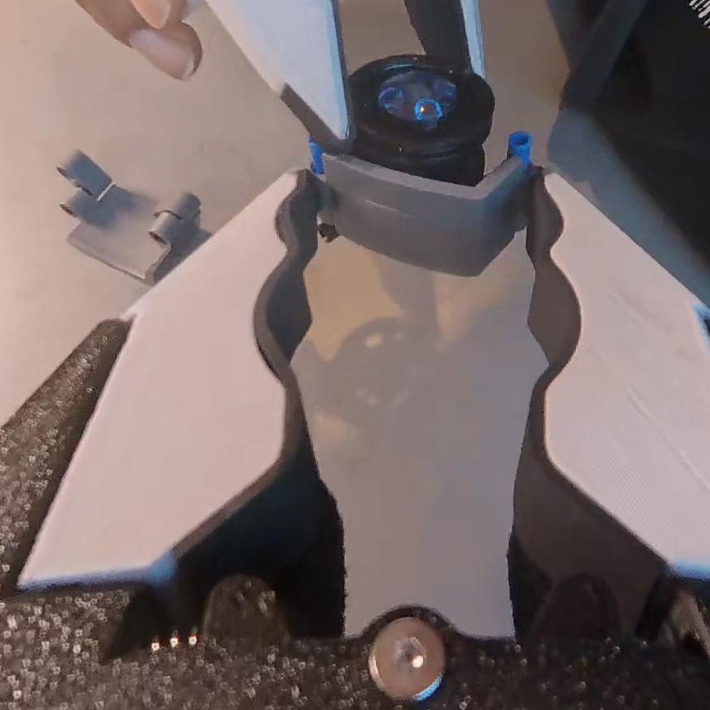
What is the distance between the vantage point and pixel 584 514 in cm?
7.0

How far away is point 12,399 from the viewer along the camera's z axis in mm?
201

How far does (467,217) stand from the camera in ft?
0.384

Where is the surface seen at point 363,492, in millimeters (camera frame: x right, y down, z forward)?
(4, 35, 187)

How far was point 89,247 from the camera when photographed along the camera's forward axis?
21.5 cm

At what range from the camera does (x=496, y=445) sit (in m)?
0.190

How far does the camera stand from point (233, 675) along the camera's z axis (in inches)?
2.25

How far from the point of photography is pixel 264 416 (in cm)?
8.2

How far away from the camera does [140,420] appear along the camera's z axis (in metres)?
0.083

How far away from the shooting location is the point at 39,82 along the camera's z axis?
0.241 m
